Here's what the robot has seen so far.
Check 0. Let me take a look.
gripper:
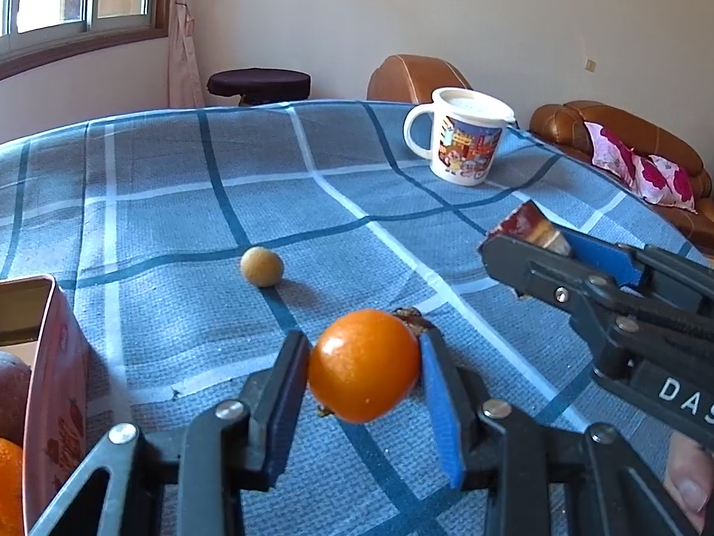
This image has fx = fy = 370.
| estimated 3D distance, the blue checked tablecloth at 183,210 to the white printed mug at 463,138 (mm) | 298 |
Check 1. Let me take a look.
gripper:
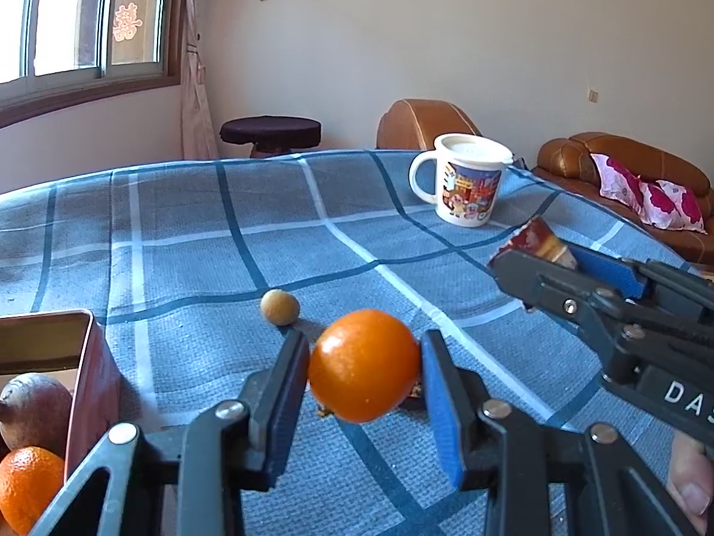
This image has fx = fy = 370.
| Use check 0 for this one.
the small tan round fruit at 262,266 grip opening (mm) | 29 |
